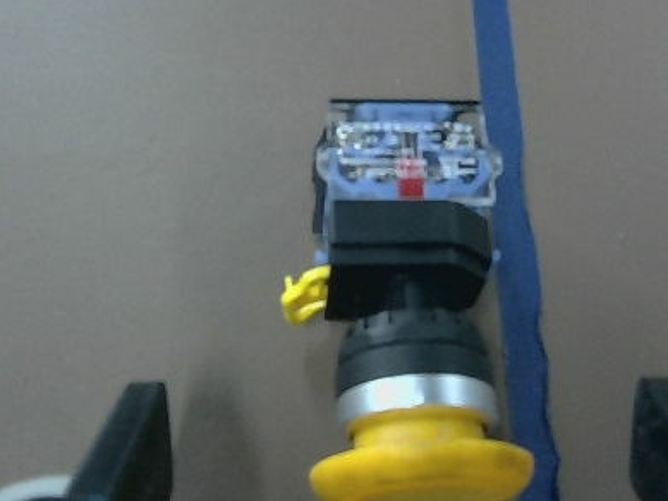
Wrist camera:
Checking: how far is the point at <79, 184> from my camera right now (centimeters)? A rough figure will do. About 18 centimeters
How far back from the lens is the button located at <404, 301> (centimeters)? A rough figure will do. About 15 centimeters
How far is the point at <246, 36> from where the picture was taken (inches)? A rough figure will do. About 8 inches
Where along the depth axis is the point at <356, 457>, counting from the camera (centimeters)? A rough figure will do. About 13 centimeters
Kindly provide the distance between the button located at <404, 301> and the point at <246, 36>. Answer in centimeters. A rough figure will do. About 9 centimeters
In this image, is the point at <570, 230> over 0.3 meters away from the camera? No
